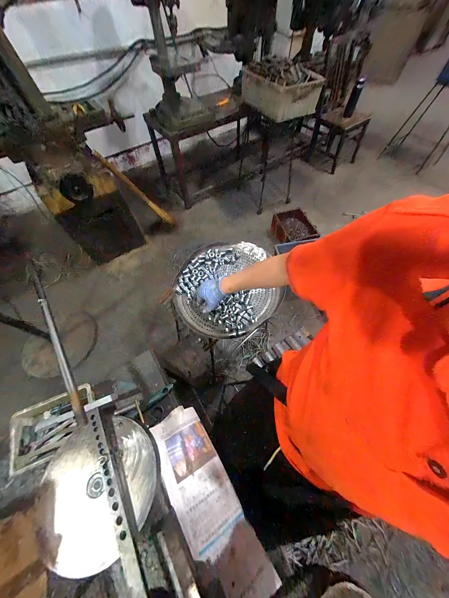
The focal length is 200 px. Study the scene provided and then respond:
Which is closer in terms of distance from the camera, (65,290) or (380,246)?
(380,246)

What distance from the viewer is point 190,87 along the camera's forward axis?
5.223 feet

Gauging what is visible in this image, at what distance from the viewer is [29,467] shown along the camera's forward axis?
414 mm

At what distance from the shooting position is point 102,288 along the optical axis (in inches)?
60.58

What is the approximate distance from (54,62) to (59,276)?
174.8 centimetres

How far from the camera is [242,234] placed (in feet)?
6.41

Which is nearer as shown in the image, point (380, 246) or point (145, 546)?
point (380, 246)

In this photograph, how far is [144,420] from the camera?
47.0cm

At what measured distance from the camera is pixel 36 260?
1389 millimetres

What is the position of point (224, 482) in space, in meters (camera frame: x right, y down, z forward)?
(-0.001, 0.394, 0.425)

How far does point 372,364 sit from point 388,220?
0.14m

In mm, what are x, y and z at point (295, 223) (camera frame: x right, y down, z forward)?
(565, -601, 1566)

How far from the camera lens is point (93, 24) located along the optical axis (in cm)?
153.4

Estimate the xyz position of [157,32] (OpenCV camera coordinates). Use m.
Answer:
(-0.425, -1.697, 1.257)

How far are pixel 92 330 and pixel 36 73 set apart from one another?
223.0 cm

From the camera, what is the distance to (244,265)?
2.531 feet

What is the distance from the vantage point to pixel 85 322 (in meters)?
1.34

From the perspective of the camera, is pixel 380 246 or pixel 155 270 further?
pixel 155 270

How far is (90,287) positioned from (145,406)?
53.31 inches

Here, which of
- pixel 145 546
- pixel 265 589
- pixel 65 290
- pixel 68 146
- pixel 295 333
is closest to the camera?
pixel 145 546

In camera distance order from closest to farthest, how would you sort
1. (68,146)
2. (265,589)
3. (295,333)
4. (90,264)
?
(265,589) → (295,333) → (68,146) → (90,264)

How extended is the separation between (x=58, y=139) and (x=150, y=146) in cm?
143.5

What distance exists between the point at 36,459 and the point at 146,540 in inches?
12.08
